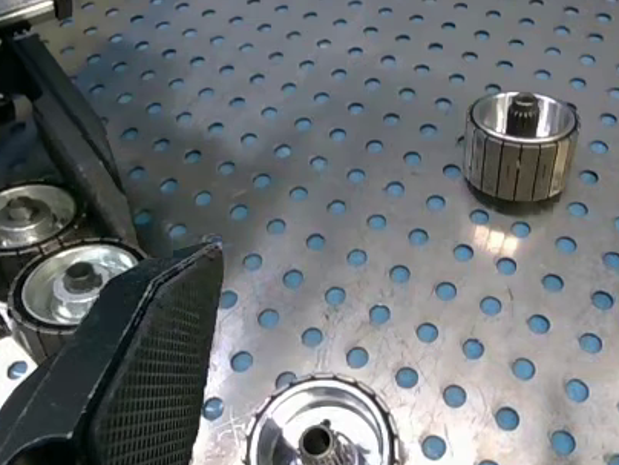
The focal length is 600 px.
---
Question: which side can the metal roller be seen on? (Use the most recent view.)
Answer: Right.

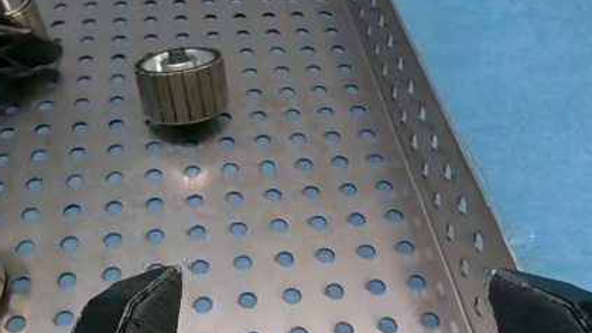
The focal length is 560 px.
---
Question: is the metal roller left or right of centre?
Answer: Left.

